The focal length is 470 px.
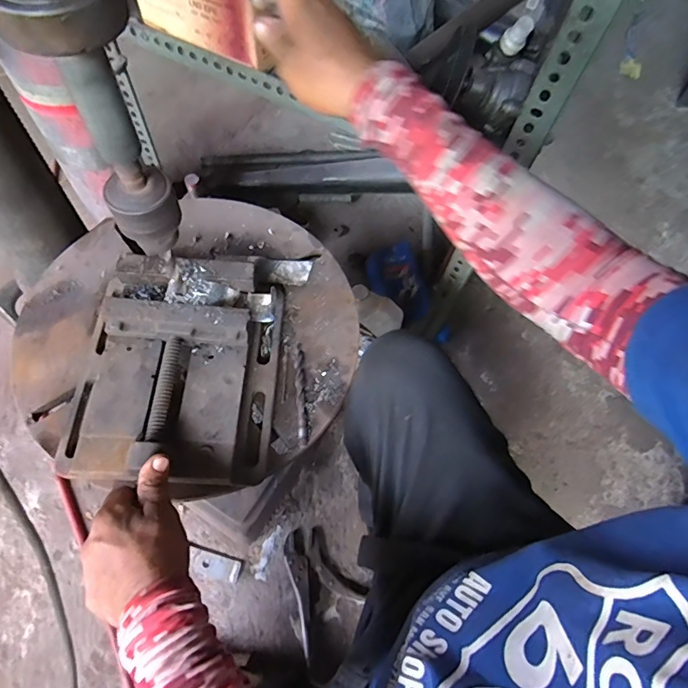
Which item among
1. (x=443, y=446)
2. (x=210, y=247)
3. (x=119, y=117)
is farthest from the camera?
(x=210, y=247)

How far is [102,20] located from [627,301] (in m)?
0.35

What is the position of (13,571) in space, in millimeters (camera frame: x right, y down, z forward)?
(-560, 386, 799)

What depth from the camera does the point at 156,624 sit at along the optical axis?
321mm

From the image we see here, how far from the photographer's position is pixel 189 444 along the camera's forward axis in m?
0.46

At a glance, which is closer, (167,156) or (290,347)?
(290,347)

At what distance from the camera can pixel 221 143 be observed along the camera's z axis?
1306 millimetres

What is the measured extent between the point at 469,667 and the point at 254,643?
0.57 m

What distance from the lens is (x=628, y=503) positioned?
0.91 m

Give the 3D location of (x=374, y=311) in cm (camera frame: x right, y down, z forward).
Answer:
(5.5, -5.8, 84.5)

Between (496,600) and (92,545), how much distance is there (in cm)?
31.7

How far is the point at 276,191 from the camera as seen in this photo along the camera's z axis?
1.19 meters

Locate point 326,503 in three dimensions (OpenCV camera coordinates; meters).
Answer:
(-0.033, 0.299, 0.884)

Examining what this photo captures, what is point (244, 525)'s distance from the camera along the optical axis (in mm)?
788

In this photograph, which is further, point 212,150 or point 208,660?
point 212,150

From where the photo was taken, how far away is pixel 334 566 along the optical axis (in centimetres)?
83.1

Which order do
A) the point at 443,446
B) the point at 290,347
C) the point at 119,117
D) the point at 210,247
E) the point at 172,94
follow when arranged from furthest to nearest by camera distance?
1. the point at 172,94
2. the point at 210,247
3. the point at 290,347
4. the point at 443,446
5. the point at 119,117

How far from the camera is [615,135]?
1.40 metres

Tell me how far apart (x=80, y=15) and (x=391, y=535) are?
0.47 metres

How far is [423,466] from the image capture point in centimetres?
48.3

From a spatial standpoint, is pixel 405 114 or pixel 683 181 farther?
pixel 683 181

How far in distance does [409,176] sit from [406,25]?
1.159ft

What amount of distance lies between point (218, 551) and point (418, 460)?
51.7 centimetres
